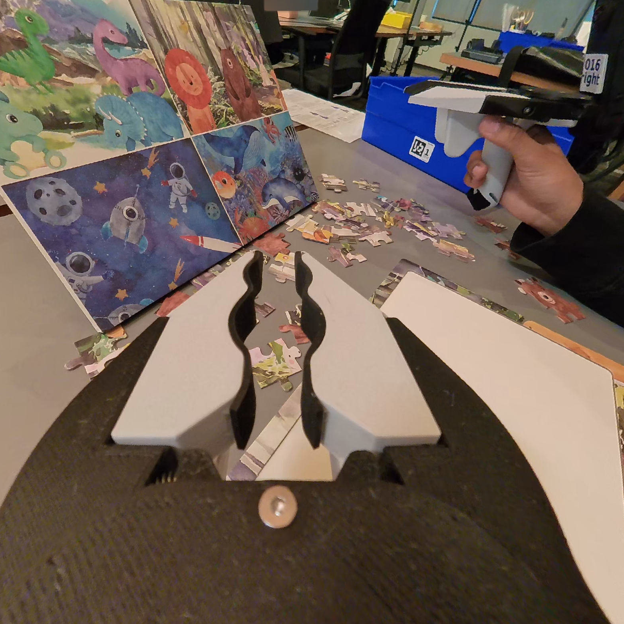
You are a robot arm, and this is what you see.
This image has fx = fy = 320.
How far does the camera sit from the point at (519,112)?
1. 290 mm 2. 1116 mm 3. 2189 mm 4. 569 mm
1.
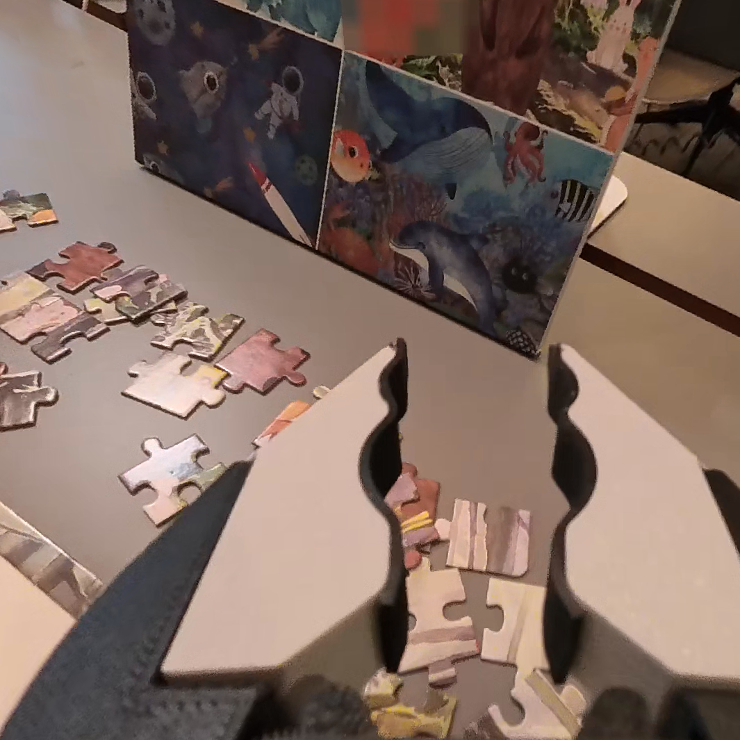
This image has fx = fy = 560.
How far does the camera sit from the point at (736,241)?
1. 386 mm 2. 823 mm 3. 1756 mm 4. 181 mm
1.
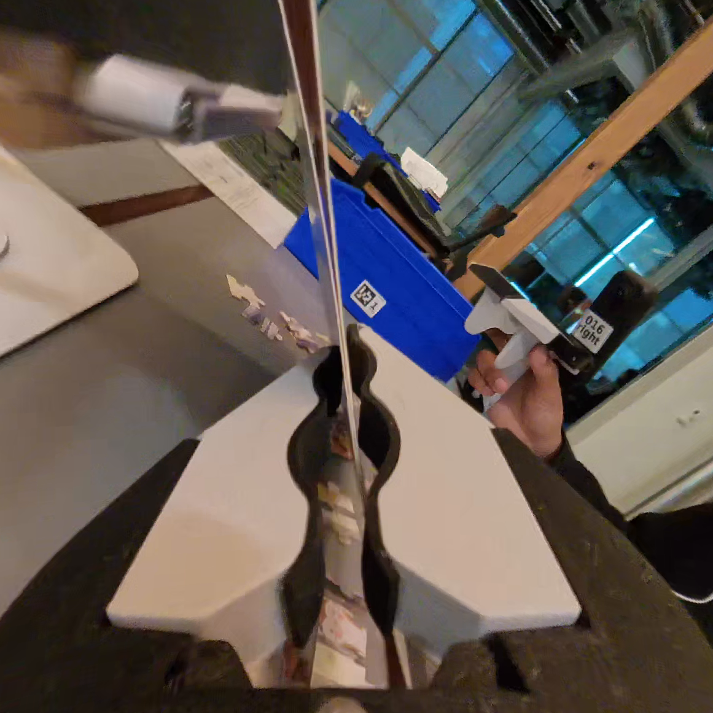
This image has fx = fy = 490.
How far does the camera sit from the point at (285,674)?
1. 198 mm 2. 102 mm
1.
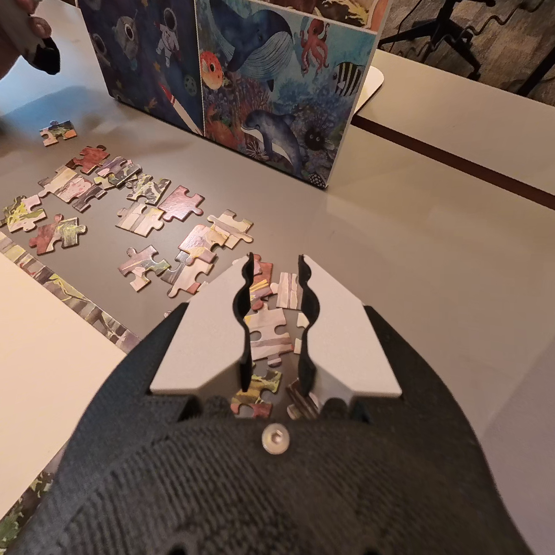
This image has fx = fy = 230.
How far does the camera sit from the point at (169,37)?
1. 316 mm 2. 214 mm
2.
